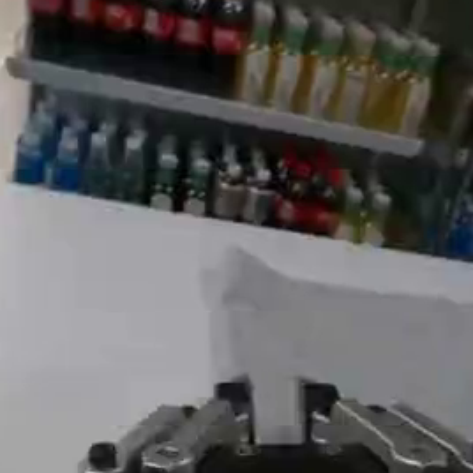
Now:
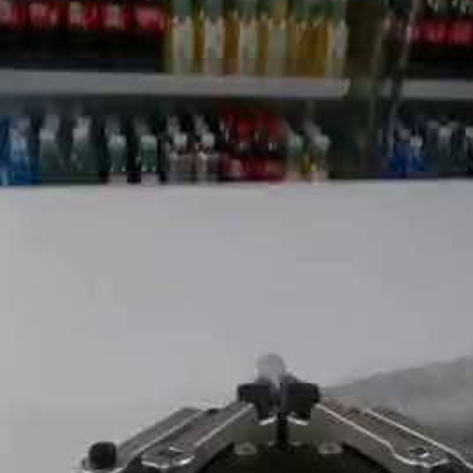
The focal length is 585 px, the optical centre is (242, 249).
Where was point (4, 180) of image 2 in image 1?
[47, 177]
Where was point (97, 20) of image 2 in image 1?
[172, 32]
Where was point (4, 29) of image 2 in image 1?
[77, 25]
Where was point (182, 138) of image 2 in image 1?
[236, 169]
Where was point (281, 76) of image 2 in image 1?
[352, 124]
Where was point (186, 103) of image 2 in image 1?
[247, 133]
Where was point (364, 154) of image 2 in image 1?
[426, 221]
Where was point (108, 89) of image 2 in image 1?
[169, 104]
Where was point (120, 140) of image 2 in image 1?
[172, 159]
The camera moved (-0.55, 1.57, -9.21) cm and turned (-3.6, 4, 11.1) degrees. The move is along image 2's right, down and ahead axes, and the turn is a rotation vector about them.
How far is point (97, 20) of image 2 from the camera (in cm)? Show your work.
Same point in image 1: (172, 32)
Lens distortion: small
Corrected for the turn = (172, 32) rotated by (3.6, -4, -11.1) degrees = (82, 9)
Disparity in x = 82 − 97 = -15 px
Pixels from centre = 82 − 242 = -160 px
Depth = (focal length × move right − pixels from centre × move ahead) ÷ disparity = (585 × (-0.55) − (-160) × (-9.21)) ÷ (-15) = (-321.75 − 1473.6) ÷ (-15) = -1795.35 ÷ (-15) = 119.7 cm
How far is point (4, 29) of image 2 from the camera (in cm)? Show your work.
Same point in image 1: (77, 25)
Lens distortion: small
Corrected for the turn = (77, 25) rotated by (3.6, -4, -11.1) degrees = (-19, 18)
Disparity in x = -19 − 4 = -23 px
Pixels from centre = -19 − 242 = -261 px
Depth = (focal length × move right − pixels from centre × move ahead) ÷ disparity = (585 × (-0.55) − (-261) × (-9.21)) ÷ (-23) = (-321.75 − 2403.81) ÷ (-23) = -2725.56 ÷ (-23) = 118.5 cm
